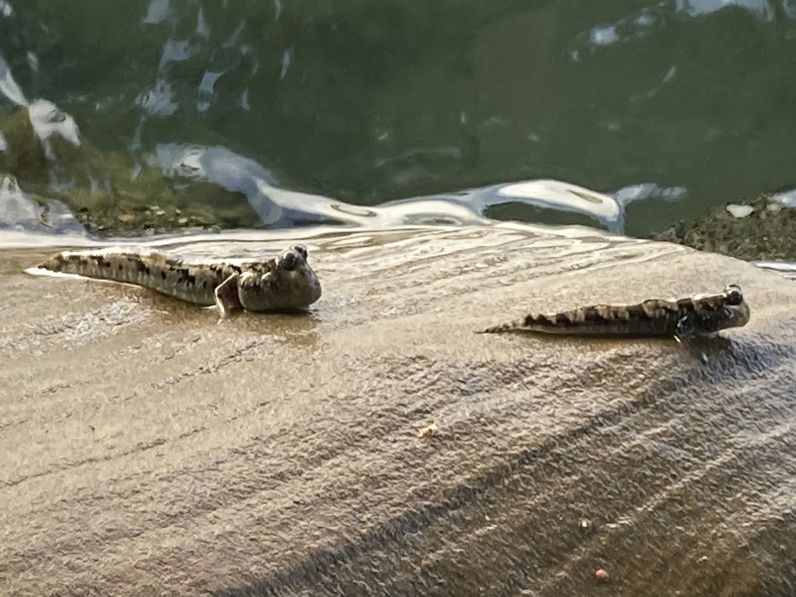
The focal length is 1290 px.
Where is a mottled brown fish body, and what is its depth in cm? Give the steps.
Location: (643, 318)
Opposite edges: (483, 332), (748, 310)
Size in the image = √((748 − 483)² + (332 − 310)²) = 266 px
True size ≈ 8.6 cm
Depth = focal length × true size / size in the image = 1290 × 8.6 / 266 = 41.7 cm
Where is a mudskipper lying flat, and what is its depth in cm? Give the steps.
Location: (202, 278)
Opposite edges: (30, 269), (319, 288)
Size in the image = √((319 − 30)² + (288 − 269)²) = 290 px
True size ≈ 10.6 cm
Depth = focal length × true size / size in the image = 1290 × 10.6 / 290 = 47.2 cm
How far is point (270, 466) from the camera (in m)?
0.364
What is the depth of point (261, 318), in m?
0.454
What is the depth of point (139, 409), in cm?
39.1
